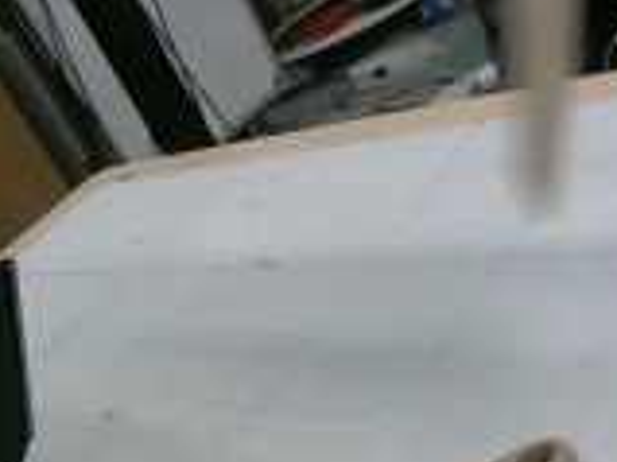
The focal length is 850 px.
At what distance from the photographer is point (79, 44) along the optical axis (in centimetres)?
164.4

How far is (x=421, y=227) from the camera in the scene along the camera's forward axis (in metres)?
0.418

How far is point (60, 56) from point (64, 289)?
103.6 centimetres

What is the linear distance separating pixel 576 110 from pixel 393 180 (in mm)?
101

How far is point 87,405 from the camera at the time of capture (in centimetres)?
42.0

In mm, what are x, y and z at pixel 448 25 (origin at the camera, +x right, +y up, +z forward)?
(446, 665, 2810)

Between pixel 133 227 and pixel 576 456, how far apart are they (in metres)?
0.436

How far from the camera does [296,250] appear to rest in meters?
0.459

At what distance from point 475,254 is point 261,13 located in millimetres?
2784

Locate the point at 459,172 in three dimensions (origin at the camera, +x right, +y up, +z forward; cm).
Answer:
(7.8, 3.0, 44.7)

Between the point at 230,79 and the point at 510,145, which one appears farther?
the point at 230,79

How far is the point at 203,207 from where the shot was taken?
1.922 feet

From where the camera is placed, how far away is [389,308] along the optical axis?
1.203ft

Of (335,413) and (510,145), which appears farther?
(510,145)

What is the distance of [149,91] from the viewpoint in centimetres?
157.4

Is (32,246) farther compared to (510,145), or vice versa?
(32,246)

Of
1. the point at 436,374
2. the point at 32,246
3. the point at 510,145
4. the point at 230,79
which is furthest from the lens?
the point at 230,79

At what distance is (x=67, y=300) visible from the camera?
1.816 feet

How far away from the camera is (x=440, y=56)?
2.610 m

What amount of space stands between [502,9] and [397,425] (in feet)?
5.082

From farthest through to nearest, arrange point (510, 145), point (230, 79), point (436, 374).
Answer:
1. point (230, 79)
2. point (510, 145)
3. point (436, 374)

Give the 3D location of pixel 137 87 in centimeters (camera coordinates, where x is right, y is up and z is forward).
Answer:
(-32.2, 26.8, 157.6)

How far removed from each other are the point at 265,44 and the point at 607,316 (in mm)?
2568
